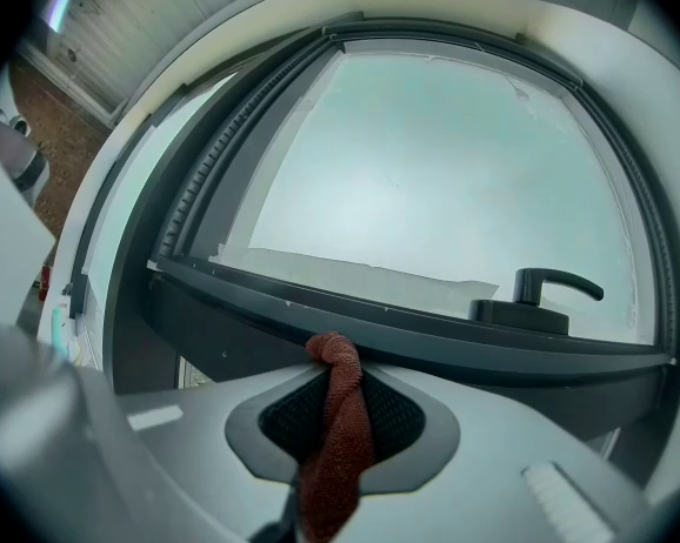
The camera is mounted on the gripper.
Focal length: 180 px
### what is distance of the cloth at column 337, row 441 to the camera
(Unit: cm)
7.7

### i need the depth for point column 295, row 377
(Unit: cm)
8.0

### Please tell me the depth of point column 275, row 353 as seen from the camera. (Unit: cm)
12.1

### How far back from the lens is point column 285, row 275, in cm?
21.4

